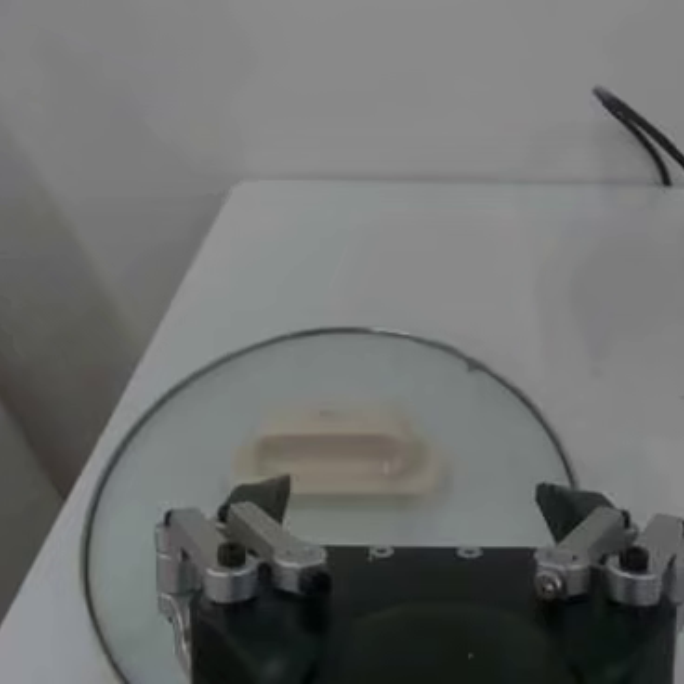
the lid handle length estimate: 11 centimeters.
the lid handle camera range: 33 centimeters.
